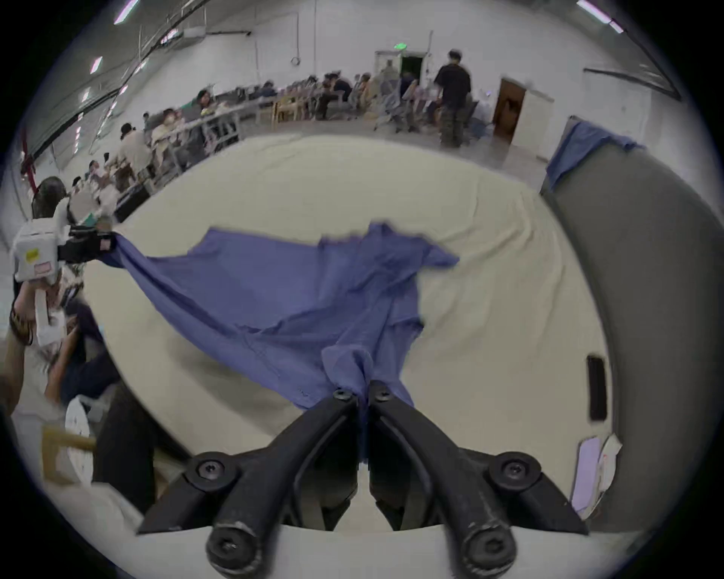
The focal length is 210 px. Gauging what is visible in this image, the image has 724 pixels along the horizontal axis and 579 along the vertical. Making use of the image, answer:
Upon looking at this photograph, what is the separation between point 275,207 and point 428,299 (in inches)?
19.57

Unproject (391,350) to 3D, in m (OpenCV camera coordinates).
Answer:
(0.046, 0.092, 0.314)

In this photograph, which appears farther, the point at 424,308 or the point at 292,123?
the point at 292,123

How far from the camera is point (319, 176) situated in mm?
703

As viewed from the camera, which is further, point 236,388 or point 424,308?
point 424,308

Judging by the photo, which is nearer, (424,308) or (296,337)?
(296,337)

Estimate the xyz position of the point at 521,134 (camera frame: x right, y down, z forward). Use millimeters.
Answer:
(4683, -4541, 3991)

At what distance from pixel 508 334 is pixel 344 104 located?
504.9 centimetres

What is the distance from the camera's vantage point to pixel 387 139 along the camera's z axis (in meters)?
2.70

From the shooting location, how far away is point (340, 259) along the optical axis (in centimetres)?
41.6

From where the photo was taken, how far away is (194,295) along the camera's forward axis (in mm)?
330

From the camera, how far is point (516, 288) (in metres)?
0.41

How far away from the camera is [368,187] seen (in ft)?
2.15

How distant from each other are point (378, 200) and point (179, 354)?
62.7 cm

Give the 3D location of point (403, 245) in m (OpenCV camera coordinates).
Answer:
(0.092, -0.097, 0.465)

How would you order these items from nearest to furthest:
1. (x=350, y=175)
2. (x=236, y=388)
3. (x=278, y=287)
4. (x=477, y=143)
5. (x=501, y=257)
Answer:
(x=236, y=388), (x=278, y=287), (x=501, y=257), (x=350, y=175), (x=477, y=143)

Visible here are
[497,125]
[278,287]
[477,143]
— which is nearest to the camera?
[278,287]

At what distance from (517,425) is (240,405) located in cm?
43.9

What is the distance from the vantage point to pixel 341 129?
10.242 ft

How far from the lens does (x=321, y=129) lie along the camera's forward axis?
313.6cm

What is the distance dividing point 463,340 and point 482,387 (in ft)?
0.29

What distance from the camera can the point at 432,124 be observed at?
10.618 feet

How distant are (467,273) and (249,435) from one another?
0.50 metres
